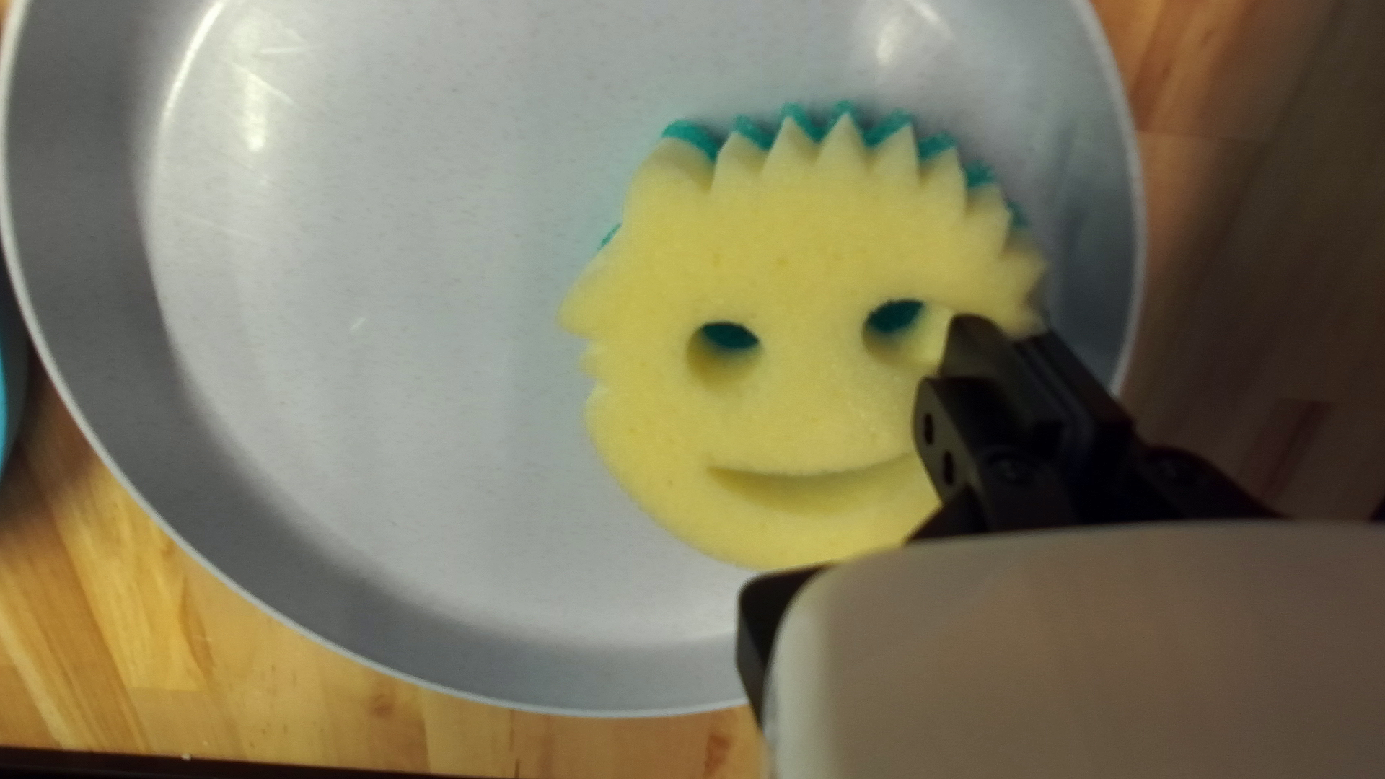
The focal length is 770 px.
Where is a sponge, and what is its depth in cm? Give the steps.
Position in the image: (787, 412)
Endpoints: (676, 537), (909, 121)
Apparent size = sqrt((909 - 676)^2 + (537 - 121)^2) = 477 px
Actual size ≈ 10.0 cm
Depth = focal length * actual size / apparent size = 770 * 10.0 / 477 = 16.1 cm
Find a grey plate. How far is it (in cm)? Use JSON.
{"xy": [360, 375], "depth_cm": 20.4}
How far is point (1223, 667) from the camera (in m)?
0.065
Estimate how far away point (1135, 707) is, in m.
0.062
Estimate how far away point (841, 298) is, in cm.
14.9
